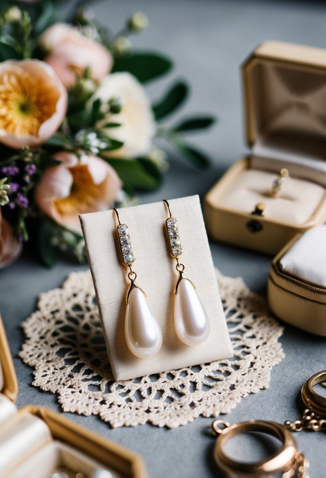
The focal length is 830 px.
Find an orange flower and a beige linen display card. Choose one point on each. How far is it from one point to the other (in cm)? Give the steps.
Orange flower: pixel (76, 188), depth ≈ 38.4 cm
Beige linen display card: pixel (154, 283), depth ≈ 33.0 cm
Difference in the image plane ≈ 5.5 cm
Depth difference = 38.4 - 33.0 = 5.4 cm
Total distance = sqrt(difference in the image plane^2 + depth difference^2) = sqrt(5.5^2 + 5.4^2) = 7.7 cm
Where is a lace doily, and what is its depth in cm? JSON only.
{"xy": [151, 395], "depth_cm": 32.3}
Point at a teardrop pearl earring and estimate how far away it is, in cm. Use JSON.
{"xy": [137, 306], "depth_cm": 31.5}
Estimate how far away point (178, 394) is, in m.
0.32
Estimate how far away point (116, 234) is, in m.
0.33
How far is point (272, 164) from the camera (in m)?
0.43
